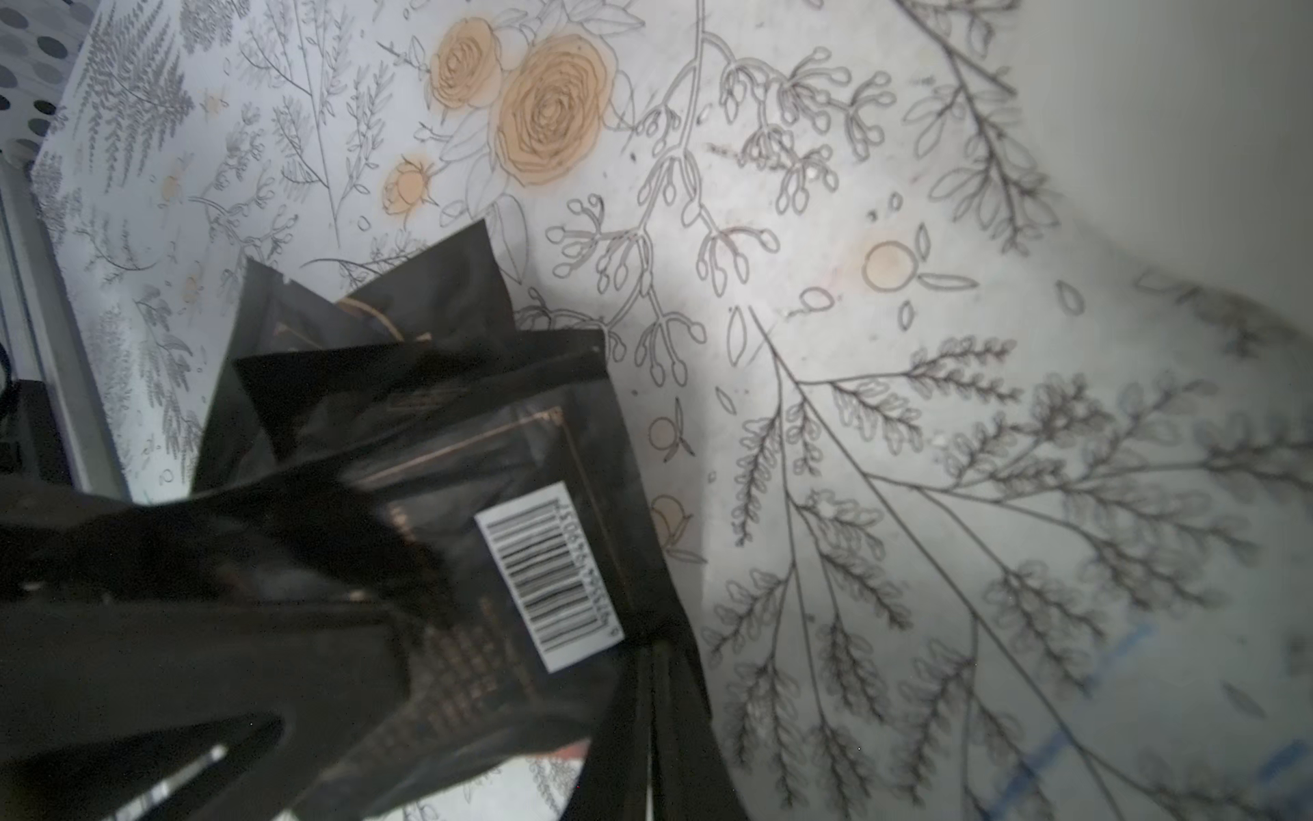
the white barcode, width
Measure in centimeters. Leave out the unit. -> 1.8
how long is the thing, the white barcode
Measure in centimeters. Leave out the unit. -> 3.4
